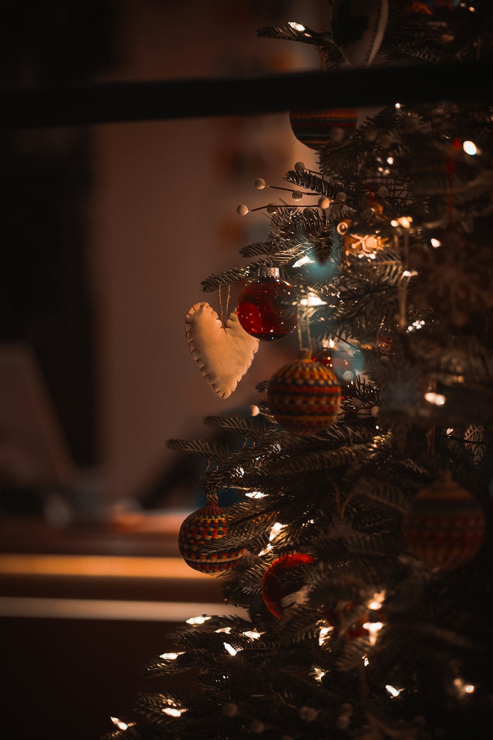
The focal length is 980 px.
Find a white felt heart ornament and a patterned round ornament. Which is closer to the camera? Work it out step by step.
White felt heart ornament: at (219, 347), depth ≈ 110.8 cm
Patterned round ornament: at (444, 525), depth ≈ 80.2 cm
Compare the depths: 80.2 < 110.8
Answer: patterned round ornament
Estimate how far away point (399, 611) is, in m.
0.84
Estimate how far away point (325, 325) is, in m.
0.96
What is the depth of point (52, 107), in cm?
77.8
